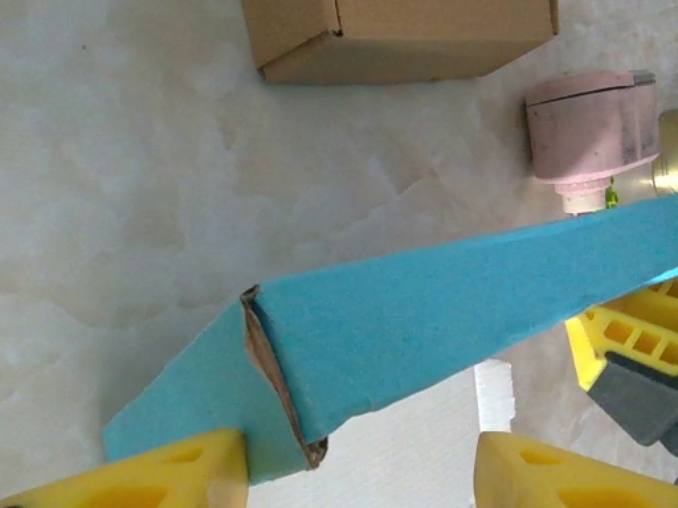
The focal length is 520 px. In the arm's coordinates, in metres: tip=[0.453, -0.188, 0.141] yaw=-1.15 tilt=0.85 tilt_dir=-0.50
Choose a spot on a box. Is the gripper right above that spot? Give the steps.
Box: pixel (338, 13)
Where the gripper would land: (130, 365)
Gap right in the image ≈ 0.047 m
Gap up in the image ≈ 0.122 m
Image right, in the arm's axes = (cos(yaw), sin(yaw)) = (cos(-1.15), sin(-1.15)) = (0.408, -0.913)
Image up, in the arm's axes = (-sin(yaw), cos(yaw)) = (0.913, 0.408)
Move = gap right × image right + gap up × image up = 0.047 × (0.408, -0.913) + 0.122 × (0.913, 0.408) = (0.131, 0.007) m
Goal = tip + move = (0.453, -0.188) + (0.131, 0.007) = (0.584, -0.181) m
Distance to move = √(0.131² + 0.007²) = 0.131 m
Lined up (within 0.02 m)? 0.131 ≥ 0.02, so no
